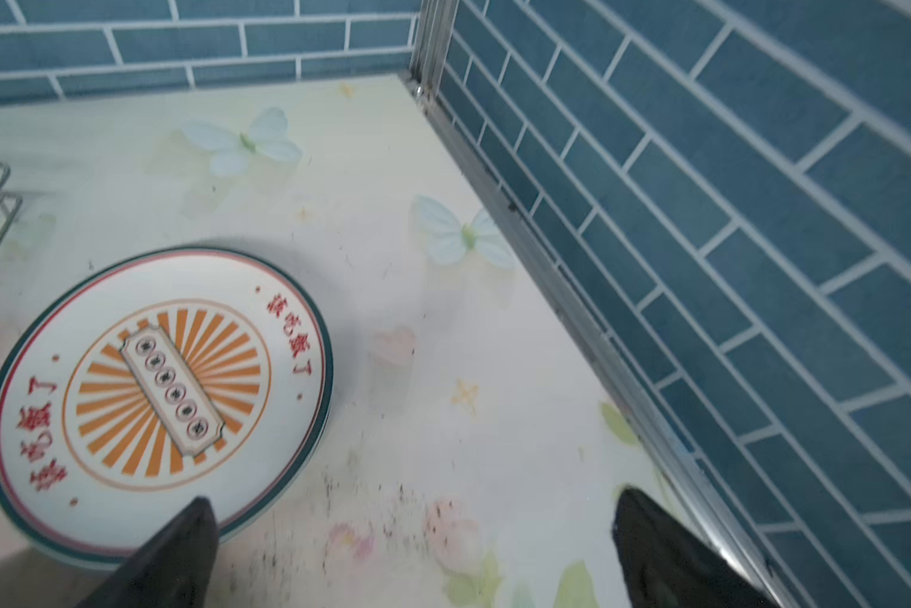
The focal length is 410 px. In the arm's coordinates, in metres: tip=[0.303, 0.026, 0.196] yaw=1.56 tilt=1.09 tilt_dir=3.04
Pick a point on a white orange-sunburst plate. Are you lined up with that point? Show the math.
White orange-sunburst plate: at (96, 469)
Spot straight below the gripper: (355, 563)
Error right in the image ≈ -0.144 m
Error up in the image ≈ 0.038 m
Image right, in the arm's axes = (cos(yaw), sin(yaw)) = (cos(1.56), sin(1.56)) = (0.011, 1.000)
Image up, in the arm's axes = (-sin(yaw), cos(yaw)) = (-1.000, 0.011)
Move = error right × image right + error up × image up = -0.144 × (0.011, 1.000) + 0.038 × (-1.000, 0.011) = (-0.040, -0.144) m
Goal = tip + move = (0.303, 0.026) + (-0.040, -0.144) = (0.263, -0.118) m
Length of the move = √((-0.040)² + (-0.144)²) = 0.149 m
Lined up (within 0.02 m)? 0.149 ≥ 0.02, so no
